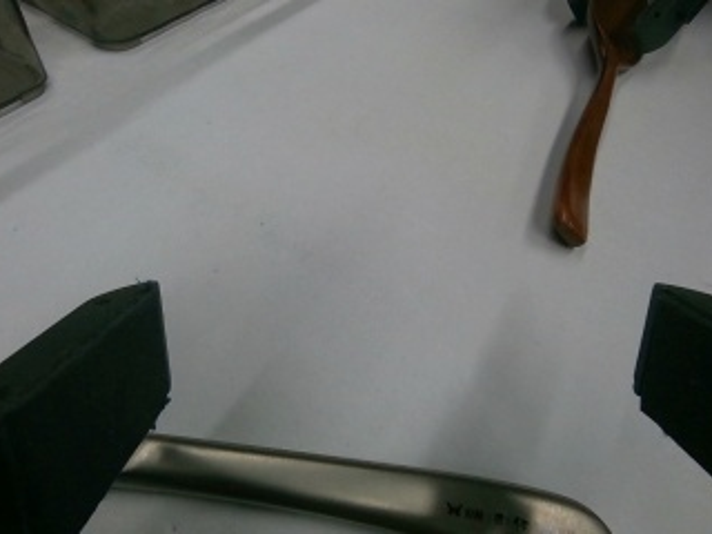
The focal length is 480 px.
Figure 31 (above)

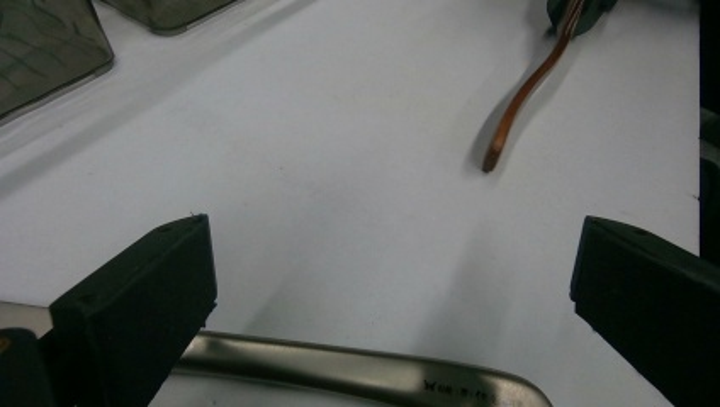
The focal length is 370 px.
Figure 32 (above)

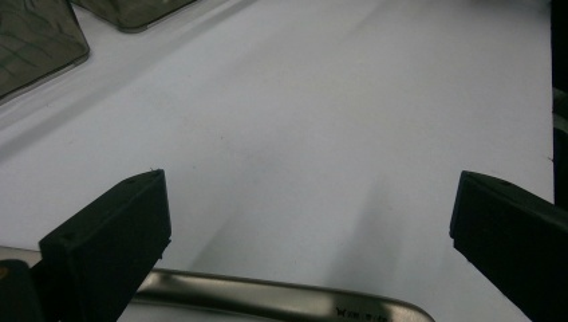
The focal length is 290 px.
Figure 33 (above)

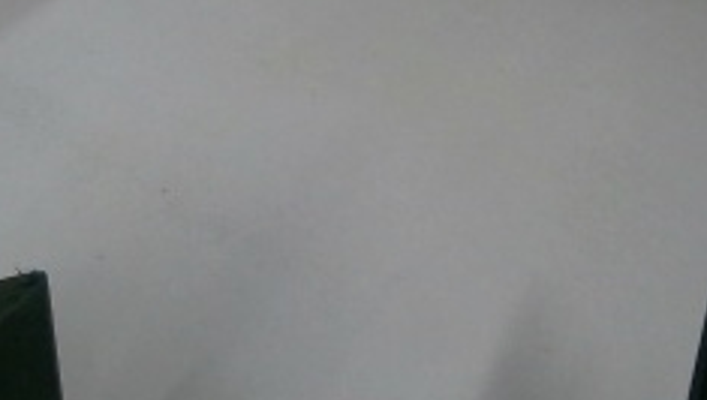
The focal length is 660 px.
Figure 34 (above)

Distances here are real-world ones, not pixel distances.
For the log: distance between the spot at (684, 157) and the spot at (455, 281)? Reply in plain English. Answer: The distance from the spot at (684, 157) to the spot at (455, 281) is 8.6 centimeters.
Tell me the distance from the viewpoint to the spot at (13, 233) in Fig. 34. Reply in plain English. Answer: The z-distance from the camera to the spot at (13, 233) in Fig. 34 is 13.2 centimeters.
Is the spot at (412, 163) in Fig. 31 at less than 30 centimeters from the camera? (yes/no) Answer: Yes.
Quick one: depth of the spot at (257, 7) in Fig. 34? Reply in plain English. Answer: The image puts the spot at (257, 7) in Fig. 34 at a depth of 19.6 centimeters.
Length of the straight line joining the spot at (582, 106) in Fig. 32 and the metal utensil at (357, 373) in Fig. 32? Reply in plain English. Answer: As the crow flies, the spot at (582, 106) in Fig. 32 to the metal utensil at (357, 373) in Fig. 32 is 19.3 centimeters.
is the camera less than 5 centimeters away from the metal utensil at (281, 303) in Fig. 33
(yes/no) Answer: No.
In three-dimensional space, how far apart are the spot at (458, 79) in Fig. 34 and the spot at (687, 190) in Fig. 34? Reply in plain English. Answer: The direct distance between the spot at (458, 79) in Fig. 34 and the spot at (687, 190) in Fig. 34 works out to 6.8 centimeters.
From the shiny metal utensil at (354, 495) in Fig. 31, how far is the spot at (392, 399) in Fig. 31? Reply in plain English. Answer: The direct distance between the shiny metal utensil at (354, 495) in Fig. 31 and the spot at (392, 399) in Fig. 31 works out to 2.7 centimeters.
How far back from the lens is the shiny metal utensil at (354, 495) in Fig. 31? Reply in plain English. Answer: The shiny metal utensil at (354, 495) in Fig. 31 has a depth from the camera of 10.6 centimeters.
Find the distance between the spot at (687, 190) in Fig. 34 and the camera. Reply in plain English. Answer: As far as I can tell, the spot at (687, 190) in Fig. 34 is 18.0 centimeters from the camera.
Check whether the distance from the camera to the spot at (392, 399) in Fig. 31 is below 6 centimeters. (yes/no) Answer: No.
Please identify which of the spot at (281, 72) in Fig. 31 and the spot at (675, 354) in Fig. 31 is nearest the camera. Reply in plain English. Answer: Comparing the spot at (281, 72) in Fig. 31 and the spot at (675, 354) in Fig. 31, the smaller distance from the camera belongs to the spot at (675, 354) in Fig. 31.
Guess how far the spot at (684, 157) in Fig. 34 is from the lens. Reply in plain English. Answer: The distance between the lens and the spot at (684, 157) in Fig. 34 is 18.8 centimeters.
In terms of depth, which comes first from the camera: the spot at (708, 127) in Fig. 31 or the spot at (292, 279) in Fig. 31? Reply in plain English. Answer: Comparing how far the spot at (708, 127) in Fig. 31 and the spot at (292, 279) in Fig. 31 are from the camera, the nearer is the spot at (292, 279) in Fig. 31.
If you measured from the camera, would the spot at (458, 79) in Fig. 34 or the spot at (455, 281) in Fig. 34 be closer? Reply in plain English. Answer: Between the spot at (455, 281) in Fig. 34 and the spot at (458, 79) in Fig. 34, the nearer to the camera turns out to be the spot at (455, 281) in Fig. 34.
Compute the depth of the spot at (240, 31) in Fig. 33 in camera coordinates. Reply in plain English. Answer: The estimated depth of the spot at (240, 31) in Fig. 33 from the camera is 20.7 centimeters.
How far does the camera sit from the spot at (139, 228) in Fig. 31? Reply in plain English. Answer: Seen from the camera, the spot at (139, 228) in Fig. 31 lies at a depth of 14.5 centimeters.
